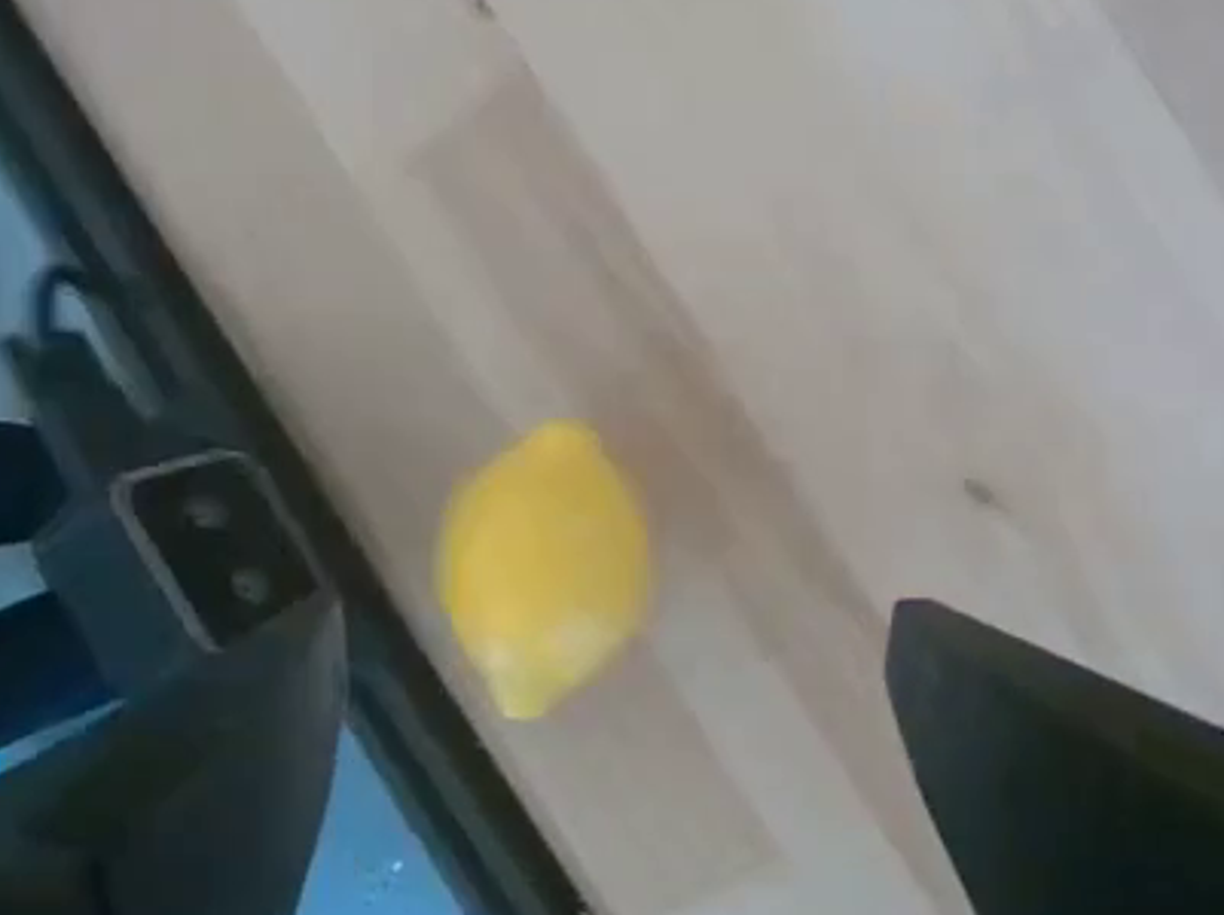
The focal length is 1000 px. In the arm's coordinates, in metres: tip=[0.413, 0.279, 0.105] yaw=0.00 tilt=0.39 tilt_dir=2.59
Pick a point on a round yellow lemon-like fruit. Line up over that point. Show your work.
Round yellow lemon-like fruit: pixel (544, 544)
Where the gripper would land: (769, 501)
Offset right in the image ≈ -0.036 m
Offset up in the image ≈ -0.005 m
Image right, in the arm's axes = (cos(yaw), sin(yaw)) = (cos(0.00), sin(0.00)) = (1.000, 0.000)
Image up, in the arm's axes = (-sin(yaw), cos(yaw)) = (0.000, 1.000)
Move = offset right × image right + offset up × image up = -0.036 × (1.000, 0.000) + (-0.005) × (0.000, 1.000) = (-0.036, -0.005) m
New position = tip + move = (0.413, 0.279) + (-0.036, -0.005) = (0.377, 0.274) m
Length of the move = √((-0.036)² + (-0.005)²) = 0.036 m
Lined up before moving (within 0.02 m)? 0.036 ≥ 0.02, so no
